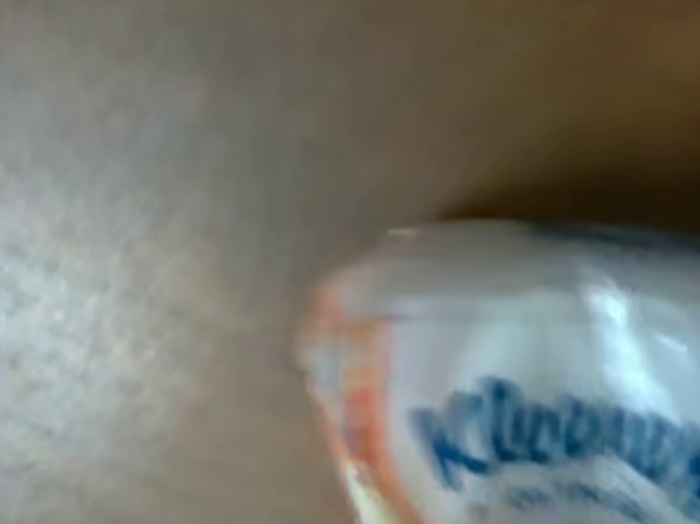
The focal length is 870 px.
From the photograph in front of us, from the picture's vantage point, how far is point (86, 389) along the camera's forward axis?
0.134 metres

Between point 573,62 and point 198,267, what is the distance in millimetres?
55

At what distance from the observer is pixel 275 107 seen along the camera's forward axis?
0.104 m

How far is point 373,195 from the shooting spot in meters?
0.102

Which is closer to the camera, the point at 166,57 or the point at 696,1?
the point at 696,1

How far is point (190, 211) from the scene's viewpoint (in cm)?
11.4

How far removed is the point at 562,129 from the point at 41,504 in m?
0.112

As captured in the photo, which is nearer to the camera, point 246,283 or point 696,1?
point 696,1

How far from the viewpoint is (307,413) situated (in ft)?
0.385

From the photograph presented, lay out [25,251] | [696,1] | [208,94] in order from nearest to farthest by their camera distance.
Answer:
[696,1], [208,94], [25,251]

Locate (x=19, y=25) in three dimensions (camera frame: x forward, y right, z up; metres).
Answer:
(0.115, -0.043, 0.031)

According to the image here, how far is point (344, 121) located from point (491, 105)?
0.056ft

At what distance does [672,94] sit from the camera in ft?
0.279

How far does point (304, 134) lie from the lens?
0.338ft

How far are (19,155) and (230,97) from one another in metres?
0.037

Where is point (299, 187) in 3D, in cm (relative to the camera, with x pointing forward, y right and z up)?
(10.6, -0.6, 0.9)

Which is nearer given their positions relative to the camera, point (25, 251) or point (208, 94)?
point (208, 94)

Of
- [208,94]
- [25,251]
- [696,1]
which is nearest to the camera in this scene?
[696,1]

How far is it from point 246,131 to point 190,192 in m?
0.012

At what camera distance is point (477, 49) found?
3.60 inches

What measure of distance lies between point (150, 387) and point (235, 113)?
1.79 inches

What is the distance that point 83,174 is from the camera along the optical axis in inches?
4.69

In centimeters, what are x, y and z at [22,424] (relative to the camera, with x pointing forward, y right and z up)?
(14.4, -5.6, -2.8)
